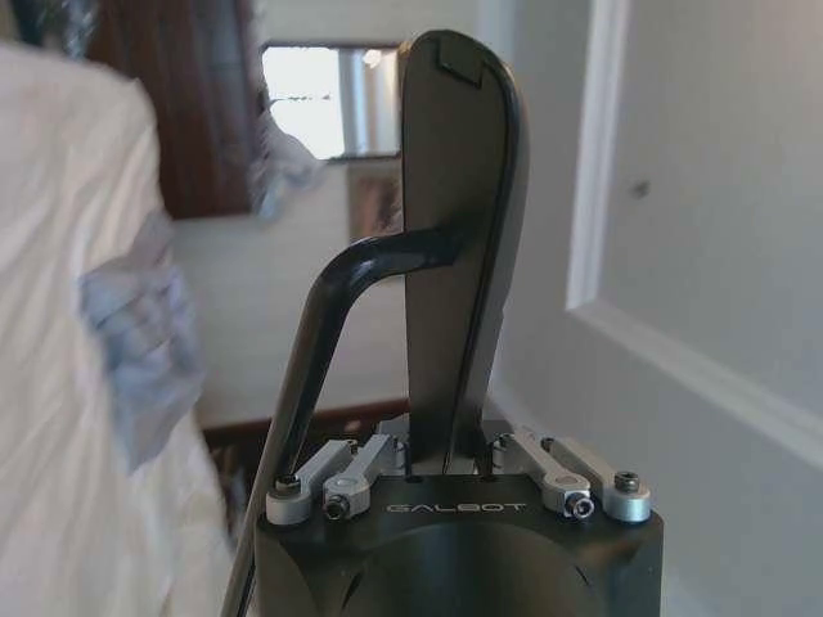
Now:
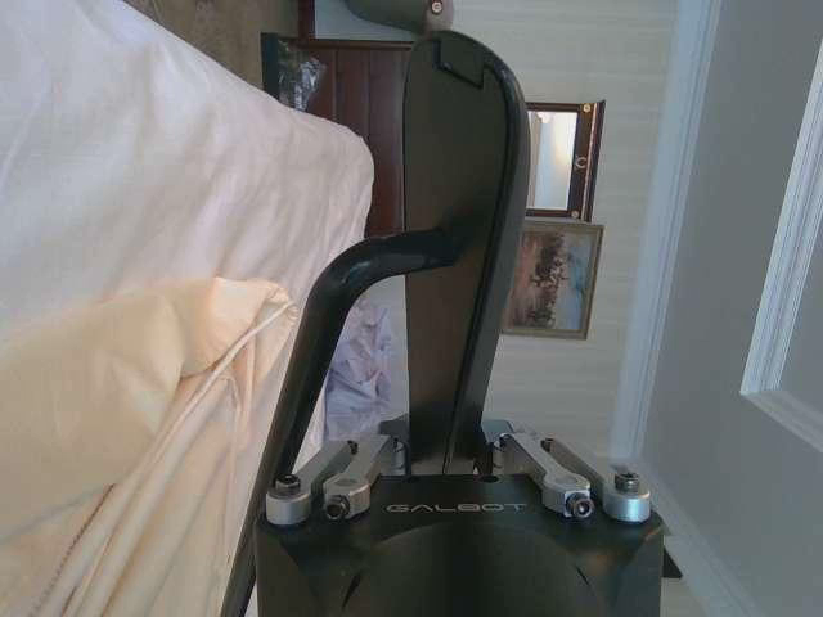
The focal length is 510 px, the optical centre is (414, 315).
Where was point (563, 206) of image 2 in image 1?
[395, 149]
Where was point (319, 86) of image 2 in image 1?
[95, 27]
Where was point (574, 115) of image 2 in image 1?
[396, 53]
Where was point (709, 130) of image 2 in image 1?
[519, 65]
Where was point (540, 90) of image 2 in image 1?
[356, 29]
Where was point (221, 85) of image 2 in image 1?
out of view
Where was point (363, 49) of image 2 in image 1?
out of view
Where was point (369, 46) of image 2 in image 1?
out of view
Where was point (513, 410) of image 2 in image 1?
[376, 357]
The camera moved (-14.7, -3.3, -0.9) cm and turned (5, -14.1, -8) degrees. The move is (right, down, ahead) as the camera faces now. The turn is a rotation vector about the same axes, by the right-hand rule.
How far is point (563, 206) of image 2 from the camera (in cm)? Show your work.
In image 1: (395, 149)
Lens distortion: small
Without the rotation = (395, 149) rotated by (-5, 14.1, 8) degrees = (541, 201)
Shift in x = 541 - 563 = -22 px
Pixels from centre = 541 - 414 = 127 px
Depth = (focal length * move right - pixels from centre * move ahead) / shift = (510 * (-14.7) - 127 * (-0.9)) / (-22) = (-7497 - (-114.3)) / (-22) = -7382.7 / (-22) = 335.6 cm
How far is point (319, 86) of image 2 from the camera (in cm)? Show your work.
In image 1: (95, 27)
Lens distortion: small
Without the rotation = (95, 27) rotated by (-5, 14.1, 8) degrees = (291, 81)
Shift in x = 291 - 319 = -28 px
Pixels from centre = 291 - 414 = -123 px
Depth = (focal length * move right - pixels from centre * move ahead) / shift = (510 * (-14.7) - (-123) * (-0.9)) / (-28) = (-7497 - 110.7) / (-28) = -7607.7 / (-28) = 271.7 cm
